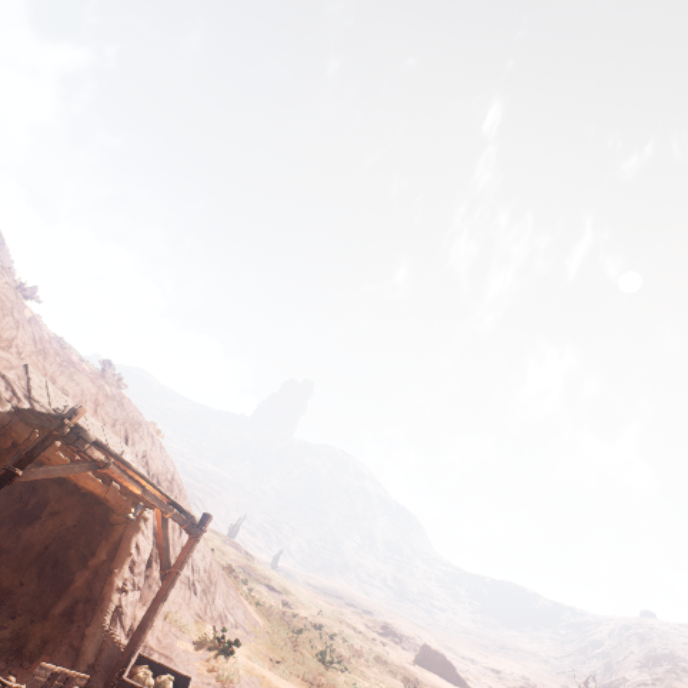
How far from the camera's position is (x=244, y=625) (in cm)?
1603

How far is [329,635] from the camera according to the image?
3231 cm

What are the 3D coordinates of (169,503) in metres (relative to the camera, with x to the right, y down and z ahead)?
(-4.46, 4.24, 12.04)

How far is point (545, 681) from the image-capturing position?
57814 millimetres

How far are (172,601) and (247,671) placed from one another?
3234 millimetres

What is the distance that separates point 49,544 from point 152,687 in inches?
232

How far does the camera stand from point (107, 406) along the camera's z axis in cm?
1582

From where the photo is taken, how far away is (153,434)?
17299 millimetres

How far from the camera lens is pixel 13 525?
50.0ft

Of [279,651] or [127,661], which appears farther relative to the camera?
[279,651]

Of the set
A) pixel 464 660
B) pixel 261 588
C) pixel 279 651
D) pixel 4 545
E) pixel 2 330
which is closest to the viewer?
pixel 2 330

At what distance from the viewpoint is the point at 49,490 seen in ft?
49.3

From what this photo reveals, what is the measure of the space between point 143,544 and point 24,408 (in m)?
5.32

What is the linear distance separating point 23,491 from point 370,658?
31.8m

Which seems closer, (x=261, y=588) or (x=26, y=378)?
(x=26, y=378)

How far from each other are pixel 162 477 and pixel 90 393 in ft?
12.2

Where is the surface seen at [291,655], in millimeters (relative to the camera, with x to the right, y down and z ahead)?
(-1907, 11940, 16503)

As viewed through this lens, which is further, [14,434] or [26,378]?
[26,378]

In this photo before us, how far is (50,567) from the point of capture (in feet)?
44.9

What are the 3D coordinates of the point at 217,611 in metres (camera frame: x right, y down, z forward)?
(-4.28, 9.36, 15.44)

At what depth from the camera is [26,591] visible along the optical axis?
1357 centimetres

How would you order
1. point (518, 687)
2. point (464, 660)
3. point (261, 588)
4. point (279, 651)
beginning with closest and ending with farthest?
point (279, 651)
point (261, 588)
point (518, 687)
point (464, 660)

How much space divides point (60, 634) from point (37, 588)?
2328 millimetres
